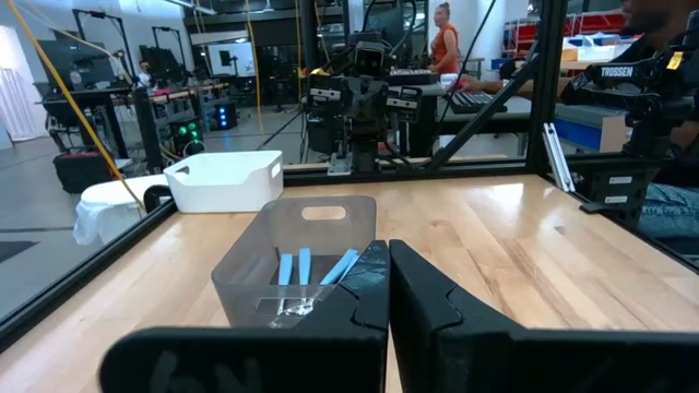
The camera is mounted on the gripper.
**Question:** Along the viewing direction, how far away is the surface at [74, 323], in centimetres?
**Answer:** 37.7 centimetres

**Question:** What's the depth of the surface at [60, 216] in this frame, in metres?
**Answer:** 2.964 metres

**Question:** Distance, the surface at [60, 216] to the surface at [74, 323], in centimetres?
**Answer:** 337.8 centimetres

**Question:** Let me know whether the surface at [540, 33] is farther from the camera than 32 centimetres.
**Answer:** yes

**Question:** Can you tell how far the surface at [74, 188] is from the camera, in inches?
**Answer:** 136.8 inches

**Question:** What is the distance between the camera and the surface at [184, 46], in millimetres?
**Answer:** 4229 millimetres

